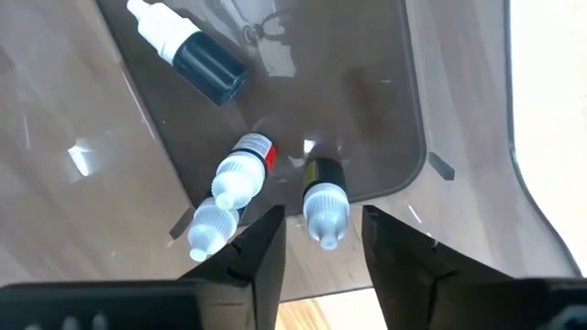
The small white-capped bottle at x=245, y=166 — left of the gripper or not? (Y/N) Y
